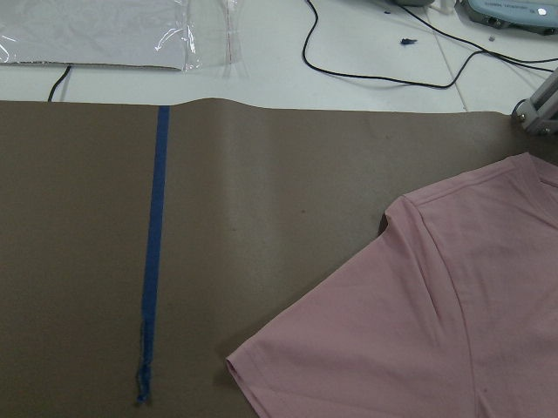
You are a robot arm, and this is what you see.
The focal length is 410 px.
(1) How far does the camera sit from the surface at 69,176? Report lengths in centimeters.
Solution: 33.4 cm.
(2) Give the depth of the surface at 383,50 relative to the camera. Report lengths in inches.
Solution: 25.0 in.
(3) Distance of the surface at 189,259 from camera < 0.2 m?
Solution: No.
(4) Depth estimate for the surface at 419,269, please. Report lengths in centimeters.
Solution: 33.3 cm.
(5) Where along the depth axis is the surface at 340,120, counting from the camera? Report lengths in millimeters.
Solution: 404 mm.
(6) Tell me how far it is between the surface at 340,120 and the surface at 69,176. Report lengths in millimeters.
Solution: 252 mm.
